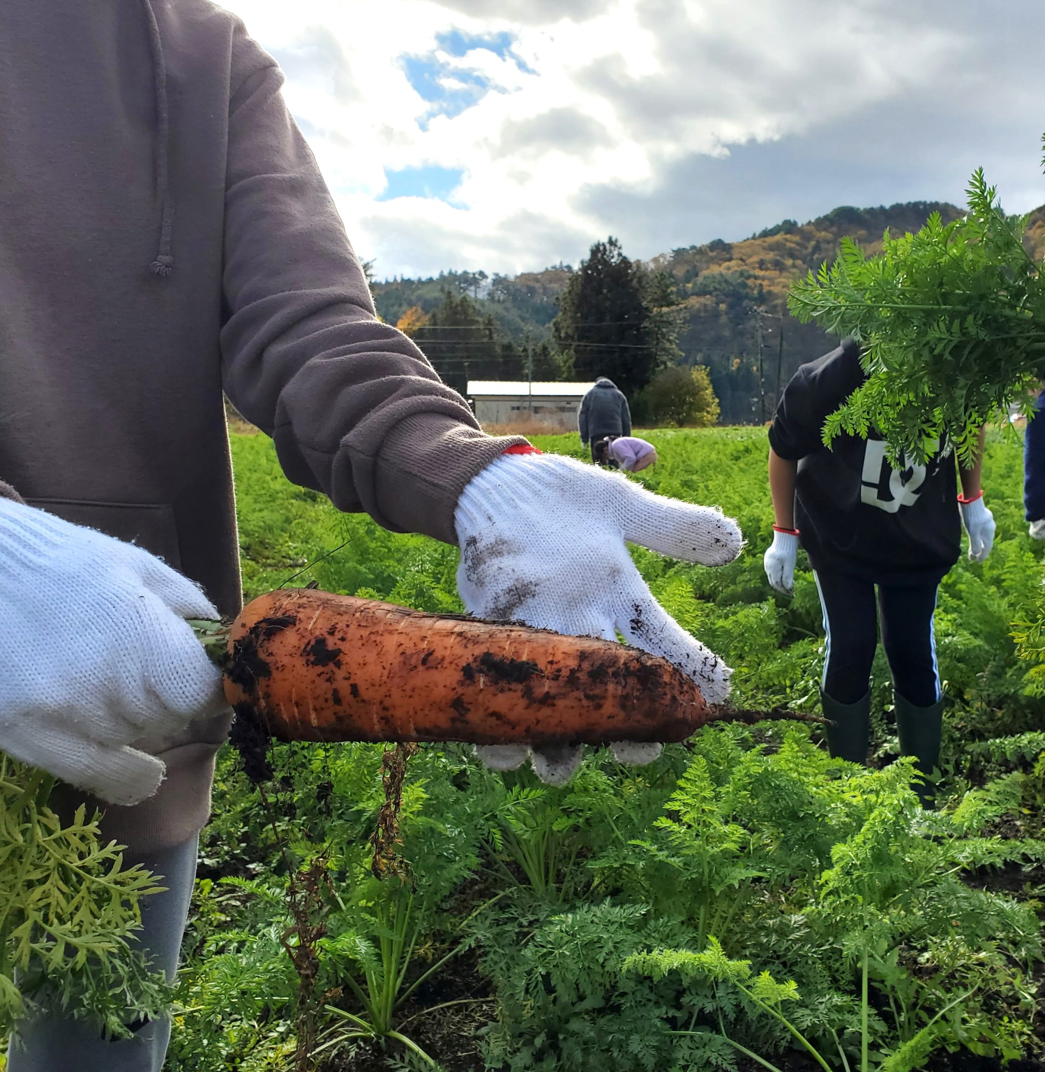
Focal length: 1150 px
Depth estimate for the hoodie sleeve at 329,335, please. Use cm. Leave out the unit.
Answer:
81
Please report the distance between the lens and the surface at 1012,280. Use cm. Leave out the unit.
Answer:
85
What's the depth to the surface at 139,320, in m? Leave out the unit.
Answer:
0.83
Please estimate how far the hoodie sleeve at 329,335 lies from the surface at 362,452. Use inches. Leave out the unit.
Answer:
4
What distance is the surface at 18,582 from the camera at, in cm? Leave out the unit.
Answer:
71
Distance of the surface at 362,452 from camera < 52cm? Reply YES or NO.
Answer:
NO
